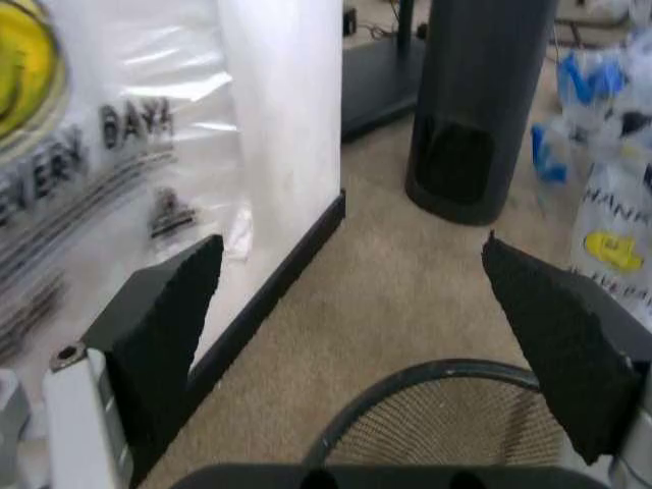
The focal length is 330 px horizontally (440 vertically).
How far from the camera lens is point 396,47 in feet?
4.319

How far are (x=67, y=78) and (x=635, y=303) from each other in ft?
2.208

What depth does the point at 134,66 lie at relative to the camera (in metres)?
0.245

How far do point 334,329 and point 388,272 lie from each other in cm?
15.0

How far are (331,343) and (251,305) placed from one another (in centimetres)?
13.9

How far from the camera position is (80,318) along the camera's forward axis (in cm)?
26.3

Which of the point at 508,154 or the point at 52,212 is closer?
the point at 52,212

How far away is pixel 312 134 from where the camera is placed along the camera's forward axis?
569 millimetres

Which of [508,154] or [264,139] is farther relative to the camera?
[508,154]

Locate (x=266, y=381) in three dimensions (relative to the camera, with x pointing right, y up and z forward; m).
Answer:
(-0.086, -0.152, 0.502)

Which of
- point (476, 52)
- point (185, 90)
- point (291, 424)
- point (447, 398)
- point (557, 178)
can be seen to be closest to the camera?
point (447, 398)

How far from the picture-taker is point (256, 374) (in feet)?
1.668

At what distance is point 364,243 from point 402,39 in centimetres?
87.8

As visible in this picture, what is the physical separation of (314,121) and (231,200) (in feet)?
0.926

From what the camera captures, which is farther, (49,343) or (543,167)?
(543,167)

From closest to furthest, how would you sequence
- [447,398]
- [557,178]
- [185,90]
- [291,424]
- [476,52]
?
1. [447,398]
2. [185,90]
3. [291,424]
4. [476,52]
5. [557,178]

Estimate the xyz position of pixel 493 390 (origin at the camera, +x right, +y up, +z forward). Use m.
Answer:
(0.104, -0.065, 0.201)

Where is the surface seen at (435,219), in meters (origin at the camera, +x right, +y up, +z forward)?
(0.252, 0.048, 0.740)

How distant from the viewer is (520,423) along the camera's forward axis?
0.203 m

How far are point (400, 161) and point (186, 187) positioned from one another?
2.281 ft

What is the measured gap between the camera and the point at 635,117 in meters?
0.604

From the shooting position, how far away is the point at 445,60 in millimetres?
616

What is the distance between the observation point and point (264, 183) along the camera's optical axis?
491 mm
